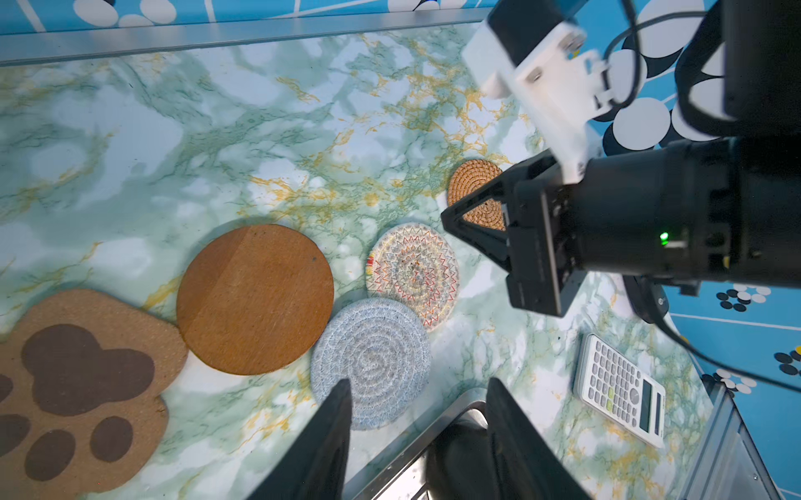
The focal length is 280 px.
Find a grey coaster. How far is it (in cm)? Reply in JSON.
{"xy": [374, 349], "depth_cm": 25.8}
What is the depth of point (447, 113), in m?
0.359
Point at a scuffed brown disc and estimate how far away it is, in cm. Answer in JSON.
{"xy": [254, 306], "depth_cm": 22.1}
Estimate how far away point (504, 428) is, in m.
0.075
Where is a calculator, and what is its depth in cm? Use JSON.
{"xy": [613, 386], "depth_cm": 36.5}
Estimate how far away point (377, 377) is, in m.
0.257
